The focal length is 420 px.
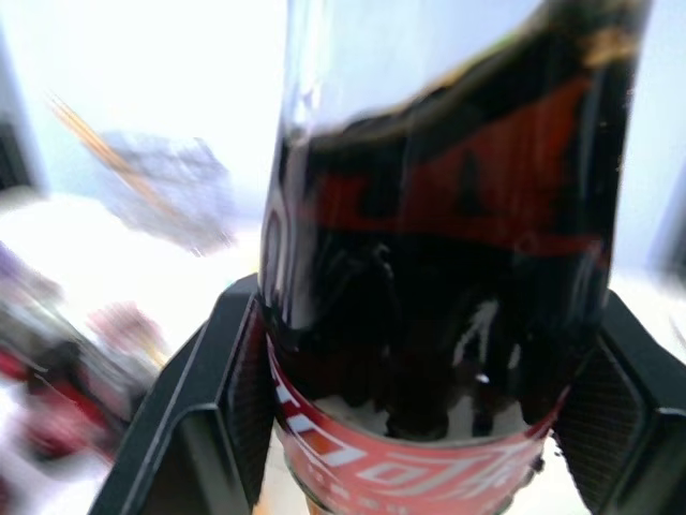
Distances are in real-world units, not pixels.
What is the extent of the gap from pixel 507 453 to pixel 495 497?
1.0 cm

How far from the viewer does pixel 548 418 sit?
0.062 meters

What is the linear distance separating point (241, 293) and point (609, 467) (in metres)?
0.062

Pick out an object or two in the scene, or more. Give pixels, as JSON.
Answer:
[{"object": "raised cola bottle", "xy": [450, 247]}]

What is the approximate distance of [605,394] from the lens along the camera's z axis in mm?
62

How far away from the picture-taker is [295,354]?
6.0 centimetres

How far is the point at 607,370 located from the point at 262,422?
0.053 m

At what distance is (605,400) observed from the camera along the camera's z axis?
0.062 metres

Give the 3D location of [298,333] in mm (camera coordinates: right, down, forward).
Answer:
(-5, 11, 59)

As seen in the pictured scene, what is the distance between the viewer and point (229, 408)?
2.27 inches

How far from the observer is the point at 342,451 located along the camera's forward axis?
0.200 ft

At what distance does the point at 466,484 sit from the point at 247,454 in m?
0.033

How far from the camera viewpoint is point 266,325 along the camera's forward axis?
67mm

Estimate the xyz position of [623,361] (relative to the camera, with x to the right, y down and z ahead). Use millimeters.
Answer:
(42, 15, 61)

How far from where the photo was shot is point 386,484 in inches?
2.40
